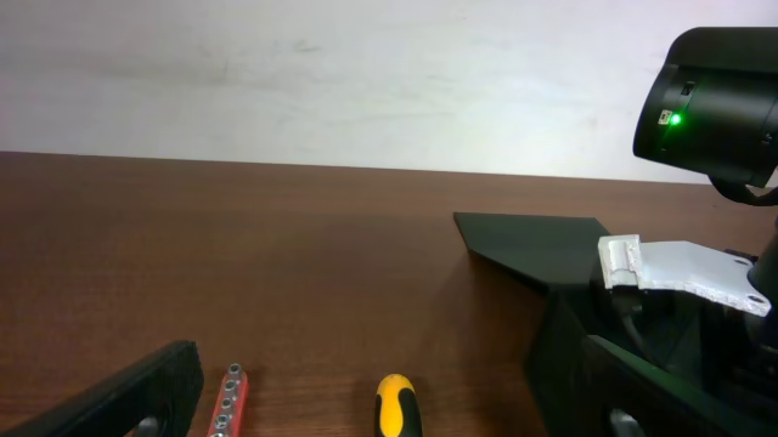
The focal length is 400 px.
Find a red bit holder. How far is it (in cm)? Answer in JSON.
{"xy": [234, 392], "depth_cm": 25.4}
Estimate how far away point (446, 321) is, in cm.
35.2
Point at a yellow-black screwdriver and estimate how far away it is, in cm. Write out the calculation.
Position in the image: (398, 416)
Opposite edges: (376, 405), (417, 405)
Apparent size = 417 − 376 = 41 px
Physical size ≈ 2.6 cm
Distance from the camera = focal length × physical size ÷ apparent size = 400 × 2.6 ÷ 41 = 25.4 cm
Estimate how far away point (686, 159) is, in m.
0.20
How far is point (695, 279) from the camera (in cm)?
20.4
